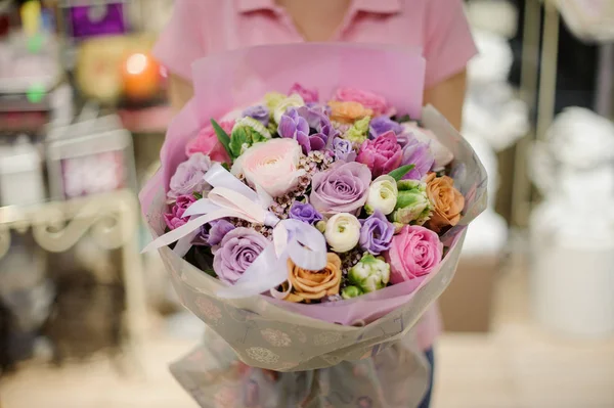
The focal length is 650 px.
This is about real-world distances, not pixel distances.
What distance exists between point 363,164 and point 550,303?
2154mm

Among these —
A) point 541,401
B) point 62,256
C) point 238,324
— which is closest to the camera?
point 238,324

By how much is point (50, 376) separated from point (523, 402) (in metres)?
1.83

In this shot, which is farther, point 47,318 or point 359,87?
point 47,318

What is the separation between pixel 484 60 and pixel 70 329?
2.07 meters

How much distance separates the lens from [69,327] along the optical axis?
2695 millimetres

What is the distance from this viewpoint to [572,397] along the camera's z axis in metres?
2.38

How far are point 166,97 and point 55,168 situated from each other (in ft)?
2.11

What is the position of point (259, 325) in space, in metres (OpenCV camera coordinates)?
(-0.06, 0.16, 0.83)

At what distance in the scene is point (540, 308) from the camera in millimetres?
2836

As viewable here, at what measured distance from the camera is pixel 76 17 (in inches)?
101

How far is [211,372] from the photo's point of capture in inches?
43.6

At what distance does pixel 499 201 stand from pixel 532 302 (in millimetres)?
641

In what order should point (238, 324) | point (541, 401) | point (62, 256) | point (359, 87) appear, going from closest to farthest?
point (238, 324) < point (359, 87) < point (541, 401) < point (62, 256)

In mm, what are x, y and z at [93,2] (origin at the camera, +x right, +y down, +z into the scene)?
(-852, -805, 2576)

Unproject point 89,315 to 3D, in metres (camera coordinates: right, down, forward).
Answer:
(-0.93, 0.47, 2.74)

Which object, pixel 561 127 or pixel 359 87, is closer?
pixel 359 87

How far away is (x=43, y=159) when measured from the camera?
7.29 ft

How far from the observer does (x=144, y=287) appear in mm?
3057

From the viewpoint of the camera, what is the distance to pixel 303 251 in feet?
2.67

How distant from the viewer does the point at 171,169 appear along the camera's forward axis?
103cm

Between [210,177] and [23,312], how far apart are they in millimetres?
2041

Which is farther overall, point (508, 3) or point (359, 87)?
point (508, 3)
